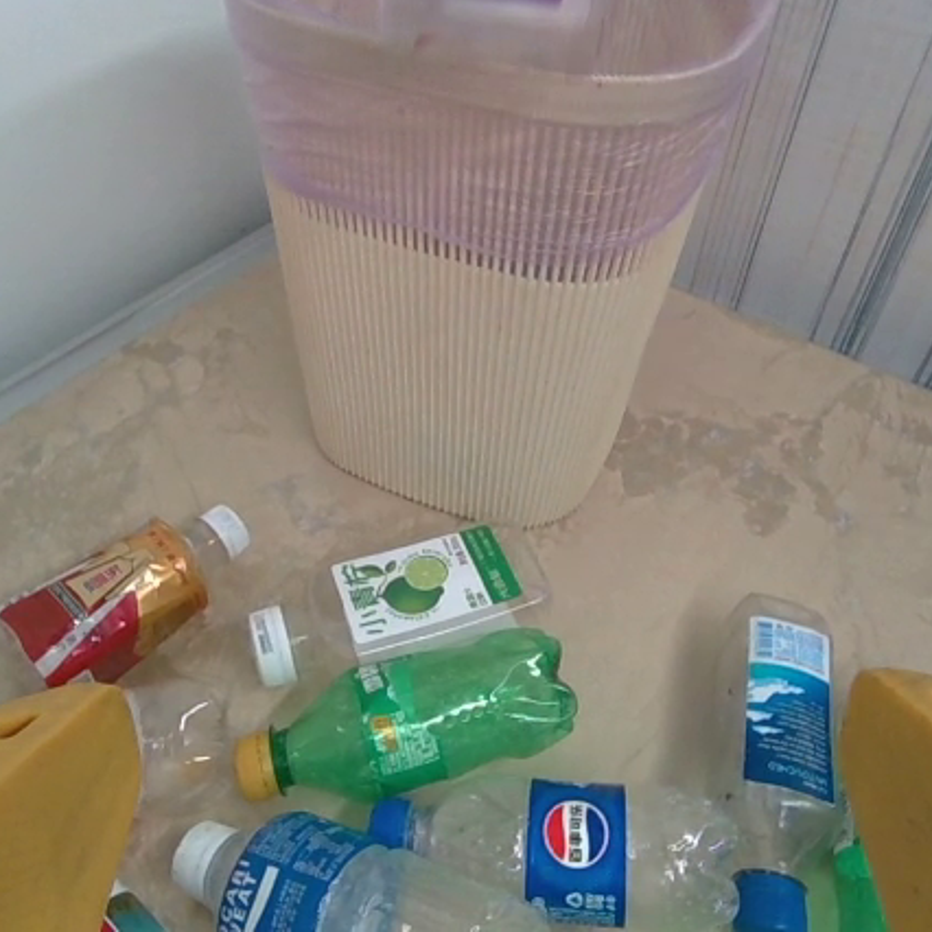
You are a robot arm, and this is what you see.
### Could you tell me how long the green bottle at <399, 725> is in the real world, in cm?
Roughly 15.3 centimetres.

### how wide the green bottle at <399, 725> is, in cm?
Probably around 5.7 centimetres.

### Tell me which of the white cap at <217, 517> and the label at <578, 823> is more distant from the lens.
The farther one is the white cap.

### Depth of the bin from the viewer, in cm?
Roughly 38.1 centimetres.

